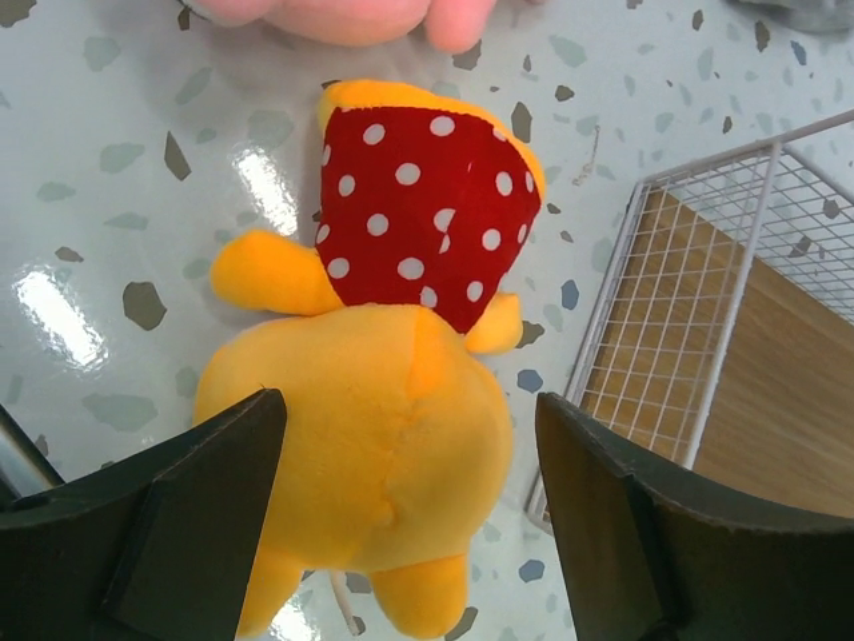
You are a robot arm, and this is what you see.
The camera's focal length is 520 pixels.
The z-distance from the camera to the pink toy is 18cm.
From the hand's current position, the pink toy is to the left.
